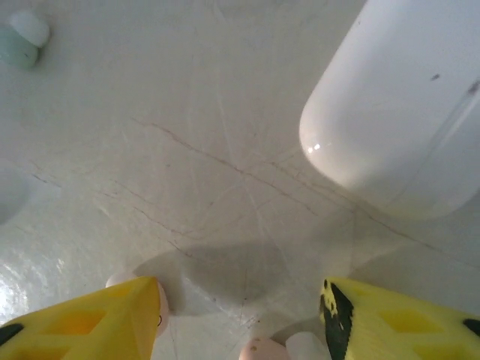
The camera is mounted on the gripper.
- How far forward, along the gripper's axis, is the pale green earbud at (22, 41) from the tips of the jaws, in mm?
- ~54 mm.
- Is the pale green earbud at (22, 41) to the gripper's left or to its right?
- Left.
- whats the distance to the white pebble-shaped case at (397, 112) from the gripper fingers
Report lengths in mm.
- ~67 mm.
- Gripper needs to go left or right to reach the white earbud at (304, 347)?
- Right.
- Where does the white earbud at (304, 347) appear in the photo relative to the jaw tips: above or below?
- Below.
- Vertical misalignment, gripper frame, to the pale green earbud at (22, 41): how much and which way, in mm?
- Up: 71 mm.
